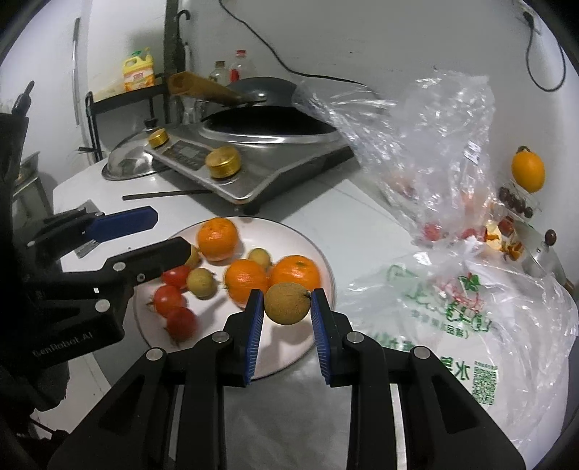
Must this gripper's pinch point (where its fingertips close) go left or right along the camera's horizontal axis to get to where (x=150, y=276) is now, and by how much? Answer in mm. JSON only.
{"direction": "left", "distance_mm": 77}

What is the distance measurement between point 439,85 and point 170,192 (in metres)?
0.433

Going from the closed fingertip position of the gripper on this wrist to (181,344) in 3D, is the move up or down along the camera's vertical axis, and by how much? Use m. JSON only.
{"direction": "down", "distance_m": 0.052}

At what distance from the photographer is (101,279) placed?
7.5 centimetres

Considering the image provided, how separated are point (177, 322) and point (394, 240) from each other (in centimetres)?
27.8

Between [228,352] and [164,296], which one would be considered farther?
[164,296]

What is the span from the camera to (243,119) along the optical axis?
13.92 inches

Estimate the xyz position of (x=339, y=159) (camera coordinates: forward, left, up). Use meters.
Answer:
(0.428, -0.110, 0.159)

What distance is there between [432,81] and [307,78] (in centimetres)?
47.5

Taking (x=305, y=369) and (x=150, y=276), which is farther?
(x=305, y=369)

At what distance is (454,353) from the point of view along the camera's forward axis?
155 mm

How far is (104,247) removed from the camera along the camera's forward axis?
235 mm

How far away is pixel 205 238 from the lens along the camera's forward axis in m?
0.205

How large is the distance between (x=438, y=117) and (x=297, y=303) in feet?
0.944

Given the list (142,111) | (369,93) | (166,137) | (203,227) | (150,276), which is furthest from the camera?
(142,111)

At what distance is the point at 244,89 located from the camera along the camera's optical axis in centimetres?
38.5

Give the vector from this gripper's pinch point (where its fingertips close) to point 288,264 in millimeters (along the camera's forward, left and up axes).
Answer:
(52, -1, 14)

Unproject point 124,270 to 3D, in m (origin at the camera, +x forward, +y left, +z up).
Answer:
(0.088, 0.080, -0.017)

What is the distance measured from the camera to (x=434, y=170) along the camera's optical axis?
252 millimetres

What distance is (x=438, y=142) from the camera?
23.0cm

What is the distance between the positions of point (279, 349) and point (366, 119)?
402mm

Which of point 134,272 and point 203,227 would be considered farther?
point 203,227

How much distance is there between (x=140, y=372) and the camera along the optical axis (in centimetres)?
5.2

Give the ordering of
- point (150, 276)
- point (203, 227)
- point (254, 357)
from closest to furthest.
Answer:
point (254, 357)
point (150, 276)
point (203, 227)

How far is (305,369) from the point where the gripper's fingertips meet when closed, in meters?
0.071

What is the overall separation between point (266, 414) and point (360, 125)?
41.7 centimetres

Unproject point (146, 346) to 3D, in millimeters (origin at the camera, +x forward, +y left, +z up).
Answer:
(151, 124, -98)
